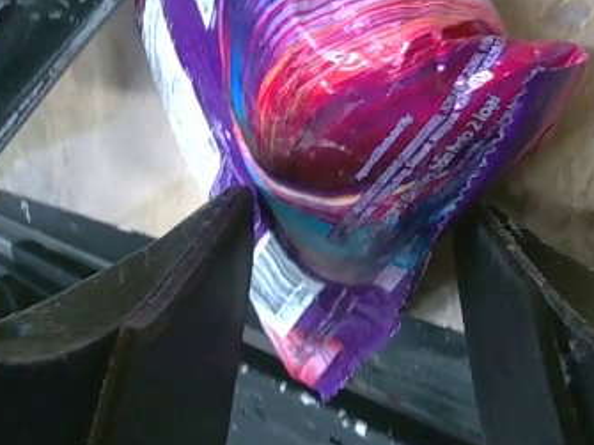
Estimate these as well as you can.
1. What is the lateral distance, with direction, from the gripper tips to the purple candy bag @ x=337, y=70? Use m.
Should be 0.002 m to the left.
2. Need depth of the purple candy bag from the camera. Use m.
That's 0.112 m.
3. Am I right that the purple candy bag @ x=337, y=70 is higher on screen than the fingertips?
Yes.
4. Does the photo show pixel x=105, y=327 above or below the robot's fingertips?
Pixel x=105, y=327 appears below the robot's fingertips in the photo.
